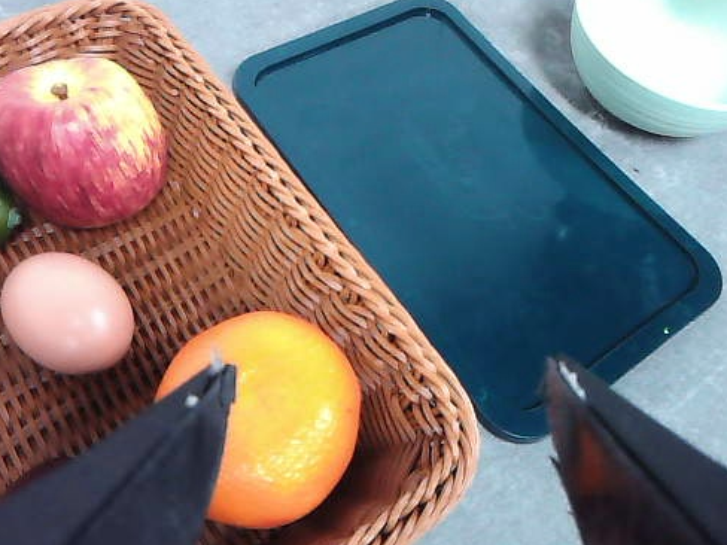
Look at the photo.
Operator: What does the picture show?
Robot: A gripper is above a wicker basket holding an apple, an egg and an orange citrus fruit, beside a dark blue tray on a grey surface.
Operator: farther from camera: the red apple near (76, 142) or the green bowl near (683, 37)?
Robot: the green bowl
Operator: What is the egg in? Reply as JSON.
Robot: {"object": "egg", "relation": "in", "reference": "wicker basket"}
Operator: How wide does the hand have to open to take the egg near (67, 311)? Round it.
Robot: roughly 6cm
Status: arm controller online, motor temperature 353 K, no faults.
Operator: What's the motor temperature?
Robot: 353 K
Operator: Estimate the real-world distance between the wicker basket near (334, 292) and the dark tray near (475, 195). Round it.
Robot: roughly 13cm
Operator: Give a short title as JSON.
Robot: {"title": "Basket of Food Beside a Dark Tray"}
